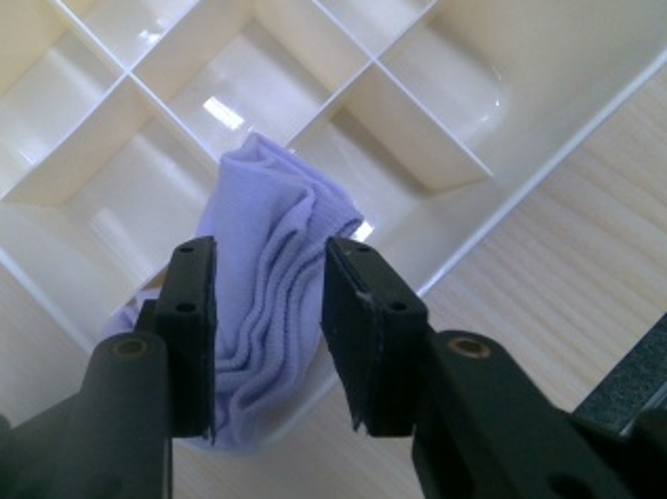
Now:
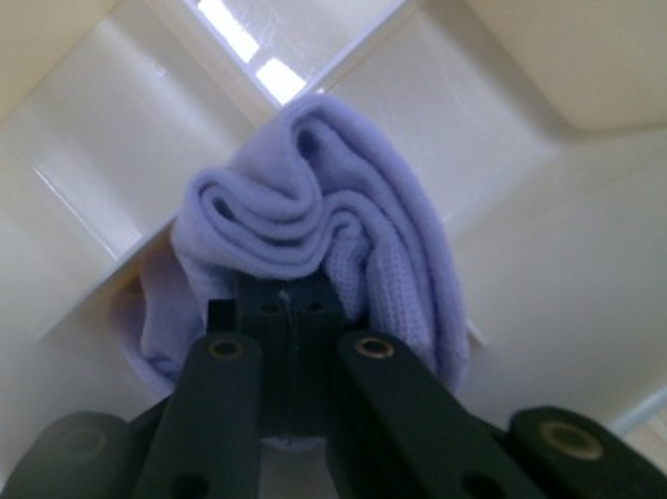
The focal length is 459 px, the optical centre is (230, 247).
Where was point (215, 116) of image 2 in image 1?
[207, 189]
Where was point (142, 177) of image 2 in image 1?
[161, 229]
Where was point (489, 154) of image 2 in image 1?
[379, 206]
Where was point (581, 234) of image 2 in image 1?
[415, 248]
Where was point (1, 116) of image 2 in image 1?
[71, 194]
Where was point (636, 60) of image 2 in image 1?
[435, 152]
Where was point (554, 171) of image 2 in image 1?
[417, 215]
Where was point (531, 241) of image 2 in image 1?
[396, 255]
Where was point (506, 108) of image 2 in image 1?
[386, 178]
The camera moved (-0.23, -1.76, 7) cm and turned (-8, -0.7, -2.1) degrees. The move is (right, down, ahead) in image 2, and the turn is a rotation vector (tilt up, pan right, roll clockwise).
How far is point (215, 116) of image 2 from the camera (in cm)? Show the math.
Match in image 1: (207, 189)
Lens distortion: small
Without the rotation = (207, 189) rotated by (8, 0.7, 2.1) degrees = (215, 122)
Parallax in y = 122 - 116 = 6 px, too small to triangulate
Depth ≈ 12.6 cm
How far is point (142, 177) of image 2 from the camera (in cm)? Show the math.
Match in image 1: (161, 229)
Lens distortion: small
Without the rotation = (161, 229) rotated by (8, 0.7, 2.1) degrees = (168, 162)
Parallax in x = 168 - 142 = 26 px
Pixels from centre = 168 - 230 = -62 px
Depth = (focal length · move right - pixels from centre · move ahead) / parallax = (459 · (-0.23) - (-62) · 7) / 26 = (-105.57 - (-434)) / 26 = 328.43 / 26 = 12.6 cm
